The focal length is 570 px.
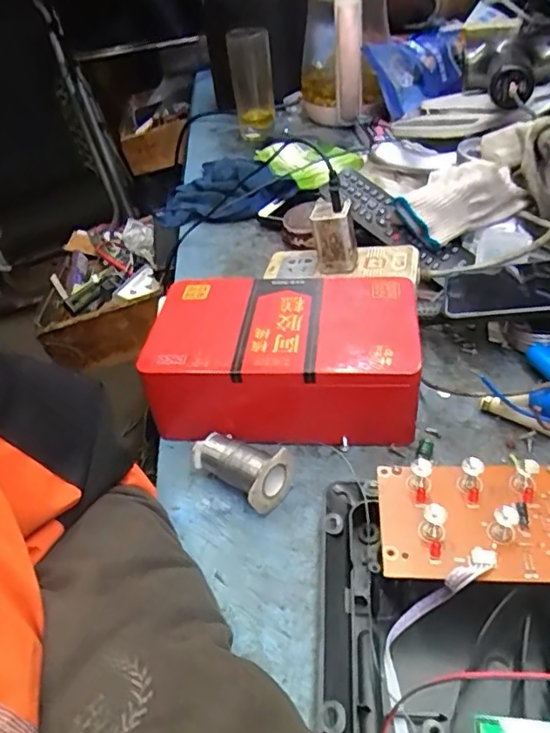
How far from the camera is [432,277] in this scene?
0.557m

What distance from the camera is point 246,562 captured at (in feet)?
1.195

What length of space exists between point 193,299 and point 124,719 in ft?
1.070

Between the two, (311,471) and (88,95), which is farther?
(88,95)

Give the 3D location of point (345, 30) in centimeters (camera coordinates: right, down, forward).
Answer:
(9.9, -46.9, 79.1)

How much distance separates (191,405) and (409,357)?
0.537 ft

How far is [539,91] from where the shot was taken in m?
0.806

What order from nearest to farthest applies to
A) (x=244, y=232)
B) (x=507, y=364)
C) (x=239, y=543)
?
(x=239, y=543), (x=507, y=364), (x=244, y=232)

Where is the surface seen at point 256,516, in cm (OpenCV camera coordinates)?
(-1.3, 10.3, 39.0)

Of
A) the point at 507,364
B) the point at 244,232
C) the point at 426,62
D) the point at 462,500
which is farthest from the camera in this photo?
the point at 426,62

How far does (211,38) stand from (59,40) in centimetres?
109.9

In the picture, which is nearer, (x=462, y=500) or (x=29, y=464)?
(x=29, y=464)

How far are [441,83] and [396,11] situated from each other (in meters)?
0.200

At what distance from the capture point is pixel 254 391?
403 millimetres

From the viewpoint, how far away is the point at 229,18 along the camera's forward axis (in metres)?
0.902

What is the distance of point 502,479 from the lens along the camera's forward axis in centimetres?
32.1

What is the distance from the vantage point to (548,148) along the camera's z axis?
21.37 inches

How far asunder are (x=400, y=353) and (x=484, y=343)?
15.5 cm

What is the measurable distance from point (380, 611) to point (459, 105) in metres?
0.726

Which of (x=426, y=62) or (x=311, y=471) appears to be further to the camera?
(x=426, y=62)

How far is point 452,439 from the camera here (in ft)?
1.413

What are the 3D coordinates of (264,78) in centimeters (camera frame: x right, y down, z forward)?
(-1.6, -45.5, 89.8)

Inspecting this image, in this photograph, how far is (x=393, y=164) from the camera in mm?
664
